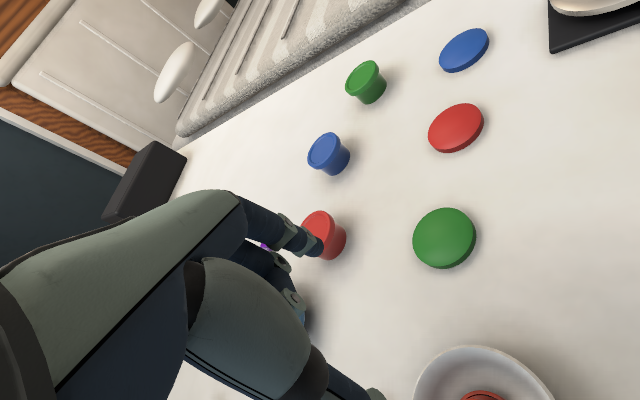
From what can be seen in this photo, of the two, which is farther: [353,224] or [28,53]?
[28,53]

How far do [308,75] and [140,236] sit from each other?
0.705 m

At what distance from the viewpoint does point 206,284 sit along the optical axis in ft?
0.247

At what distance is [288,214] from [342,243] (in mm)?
150

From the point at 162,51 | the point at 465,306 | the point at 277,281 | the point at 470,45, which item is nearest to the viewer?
the point at 277,281

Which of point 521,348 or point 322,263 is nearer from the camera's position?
point 521,348

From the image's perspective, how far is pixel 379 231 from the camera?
37.9cm

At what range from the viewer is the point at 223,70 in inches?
69.28

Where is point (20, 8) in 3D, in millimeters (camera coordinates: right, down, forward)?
(-1801, -1152, 1983)

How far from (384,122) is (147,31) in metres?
2.604

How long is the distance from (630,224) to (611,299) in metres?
0.054

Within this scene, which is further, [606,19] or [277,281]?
[606,19]

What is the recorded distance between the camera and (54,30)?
201.3 cm

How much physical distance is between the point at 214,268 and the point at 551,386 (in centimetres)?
24.8

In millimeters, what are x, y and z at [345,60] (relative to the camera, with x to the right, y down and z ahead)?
(49, -267, 630)

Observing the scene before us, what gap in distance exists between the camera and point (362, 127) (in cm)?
49.4

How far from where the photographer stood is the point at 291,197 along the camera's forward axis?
0.543 meters

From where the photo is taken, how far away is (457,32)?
44.1 cm

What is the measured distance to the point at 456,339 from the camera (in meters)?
0.270

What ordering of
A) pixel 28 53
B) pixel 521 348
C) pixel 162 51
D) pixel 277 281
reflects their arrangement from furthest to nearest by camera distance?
1. pixel 162 51
2. pixel 28 53
3. pixel 521 348
4. pixel 277 281

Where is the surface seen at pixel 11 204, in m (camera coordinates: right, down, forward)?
(-1.814, 0.026, 1.938)

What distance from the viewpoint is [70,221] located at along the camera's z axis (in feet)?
6.959

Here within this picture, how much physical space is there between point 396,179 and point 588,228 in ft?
0.633
